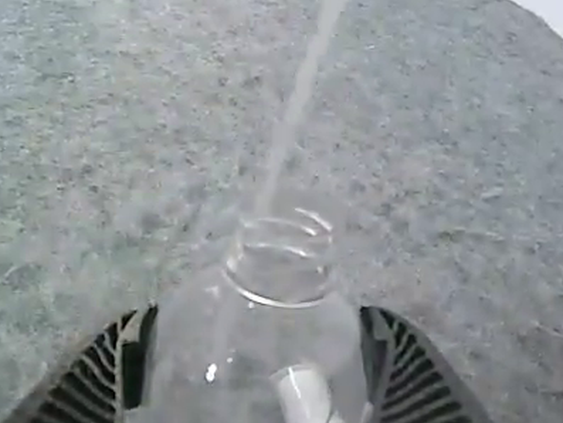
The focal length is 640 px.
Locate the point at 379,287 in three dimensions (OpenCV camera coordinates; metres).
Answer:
(0.039, 0.030, 0.257)

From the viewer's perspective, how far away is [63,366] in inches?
4.03

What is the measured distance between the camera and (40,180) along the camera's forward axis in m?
0.253

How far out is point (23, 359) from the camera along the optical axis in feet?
0.696

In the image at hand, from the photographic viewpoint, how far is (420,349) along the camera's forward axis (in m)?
0.110

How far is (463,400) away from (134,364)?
0.176ft

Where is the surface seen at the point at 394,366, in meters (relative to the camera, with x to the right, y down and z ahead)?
(0.019, 0.026, 0.106)

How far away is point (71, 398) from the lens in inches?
3.78

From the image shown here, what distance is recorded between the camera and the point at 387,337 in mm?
114

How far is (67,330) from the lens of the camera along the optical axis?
22.0cm

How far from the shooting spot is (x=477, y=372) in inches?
9.61

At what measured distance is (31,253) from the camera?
23.4 cm

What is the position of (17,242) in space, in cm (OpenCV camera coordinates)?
(-9.6, 1.1, 23.6)
